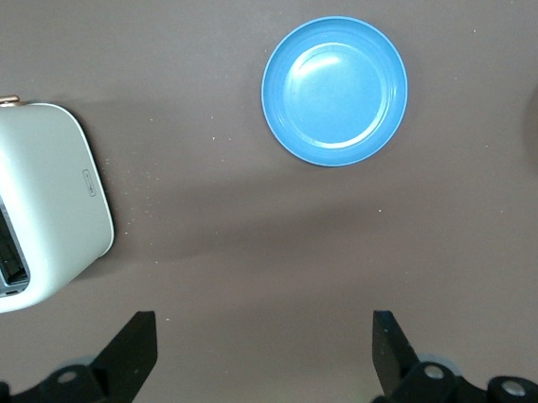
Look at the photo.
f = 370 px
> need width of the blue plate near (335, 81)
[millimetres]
198 millimetres.
